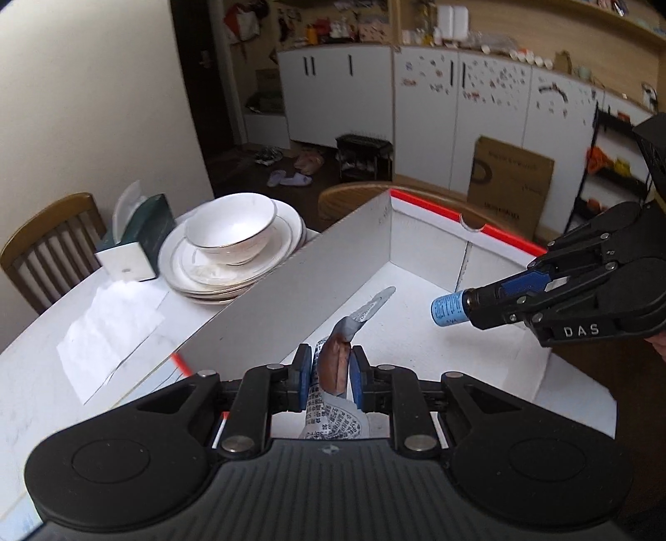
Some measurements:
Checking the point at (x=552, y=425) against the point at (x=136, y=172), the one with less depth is the point at (x=552, y=425).
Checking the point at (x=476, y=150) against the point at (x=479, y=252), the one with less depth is the point at (x=479, y=252).
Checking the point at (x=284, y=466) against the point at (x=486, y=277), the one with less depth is the point at (x=284, y=466).
